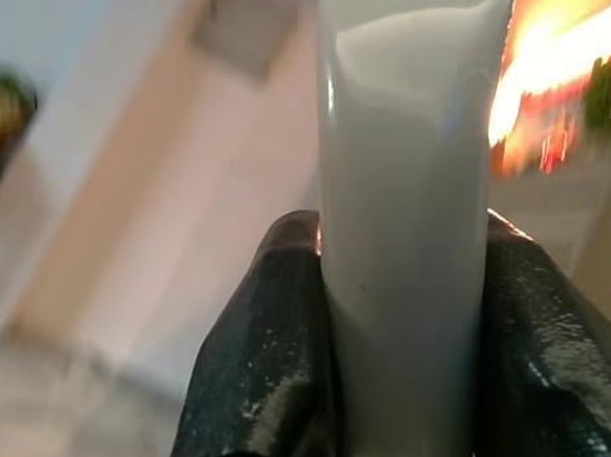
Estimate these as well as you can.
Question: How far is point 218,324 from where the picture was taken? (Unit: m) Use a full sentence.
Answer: In this image, the depth of point 218,324 is roughly 0.061 m.

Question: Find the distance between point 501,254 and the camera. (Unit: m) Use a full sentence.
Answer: Point 501,254 has a depth from the camera of 0.064 m.

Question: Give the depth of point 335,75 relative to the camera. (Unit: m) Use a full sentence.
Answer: Point 335,75 appears at a camera distance of 0.061 m.

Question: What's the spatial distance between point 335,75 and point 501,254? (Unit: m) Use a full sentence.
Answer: As the crow flies, point 335,75 to point 501,254 is 0.030 m.

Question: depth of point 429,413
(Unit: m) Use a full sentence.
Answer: Seen from the camera, point 429,413 lies at a depth of 0.066 m.

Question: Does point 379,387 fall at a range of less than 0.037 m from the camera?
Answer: No.

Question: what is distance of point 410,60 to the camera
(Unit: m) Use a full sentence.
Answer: Measured from the camera, point 410,60 is 0.062 m away.

